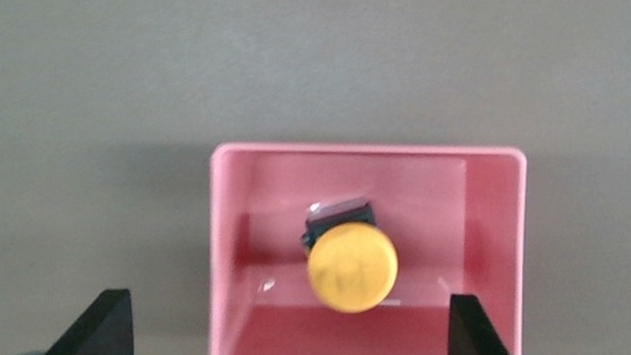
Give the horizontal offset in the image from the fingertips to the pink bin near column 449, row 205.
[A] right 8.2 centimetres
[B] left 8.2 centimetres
[A]

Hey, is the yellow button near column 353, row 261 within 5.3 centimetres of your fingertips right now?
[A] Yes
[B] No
[B]

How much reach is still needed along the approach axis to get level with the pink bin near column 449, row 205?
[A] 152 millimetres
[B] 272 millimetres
[A]

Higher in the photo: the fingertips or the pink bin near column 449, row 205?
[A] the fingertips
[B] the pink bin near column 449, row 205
[B]

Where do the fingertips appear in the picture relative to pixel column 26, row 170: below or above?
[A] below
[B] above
[A]

